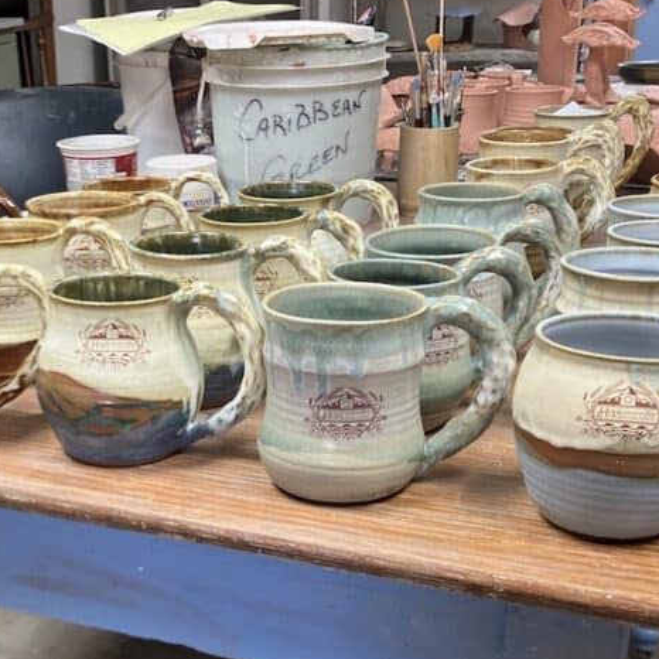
Width of the greenware pottery at pixel <364, 388> please. (in centimetres) Answer in a sentence. My estimate is 12.8 cm.
please estimate depth for the greenware pottery at pixel <364, 388>
(in centimetres) Tell me briefly. Roughly 85.8 cm from the viewpoint.
I'd like the distance from the camera to the ceramic mug at pixel <651, 415>. (in centimetres) Answer in a sentence. It's roughly 81.6 cm from the lens.
